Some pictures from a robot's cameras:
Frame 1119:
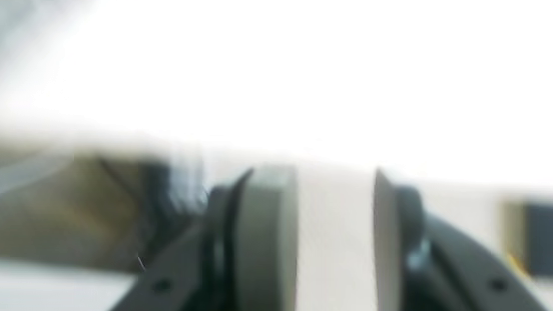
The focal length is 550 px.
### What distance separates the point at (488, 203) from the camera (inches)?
36.3 in.

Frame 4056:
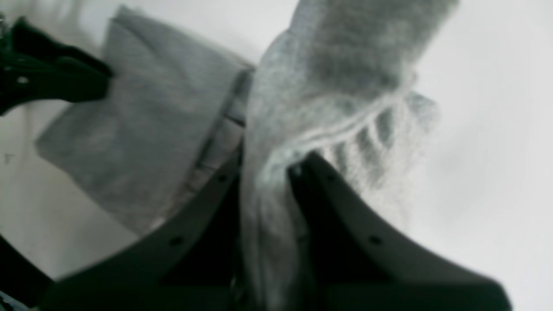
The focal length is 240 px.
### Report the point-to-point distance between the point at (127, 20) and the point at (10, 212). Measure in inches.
9.4 in.

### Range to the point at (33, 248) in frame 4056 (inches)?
9.6 in.

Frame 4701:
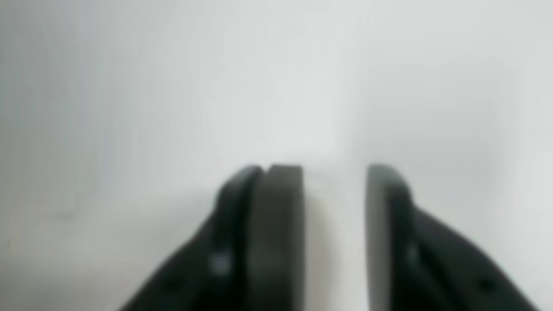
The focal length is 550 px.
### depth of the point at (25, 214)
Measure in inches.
6.6 in.

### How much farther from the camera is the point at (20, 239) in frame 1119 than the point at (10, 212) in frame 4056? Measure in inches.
24.4 in.

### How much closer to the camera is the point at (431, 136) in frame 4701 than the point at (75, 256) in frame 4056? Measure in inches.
2.9 in.

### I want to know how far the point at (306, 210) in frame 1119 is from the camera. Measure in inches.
36.5 in.

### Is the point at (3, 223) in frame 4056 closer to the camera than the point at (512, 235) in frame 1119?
Yes.

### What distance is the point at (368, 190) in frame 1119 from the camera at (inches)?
36.8 in.

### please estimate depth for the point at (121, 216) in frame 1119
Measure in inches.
34.8 in.

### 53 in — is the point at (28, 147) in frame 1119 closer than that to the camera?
Yes.

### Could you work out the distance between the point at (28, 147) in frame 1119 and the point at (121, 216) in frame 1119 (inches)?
7.0 in.

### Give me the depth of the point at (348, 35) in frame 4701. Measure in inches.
6.9 in.

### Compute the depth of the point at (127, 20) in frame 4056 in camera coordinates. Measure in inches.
9.6 in.

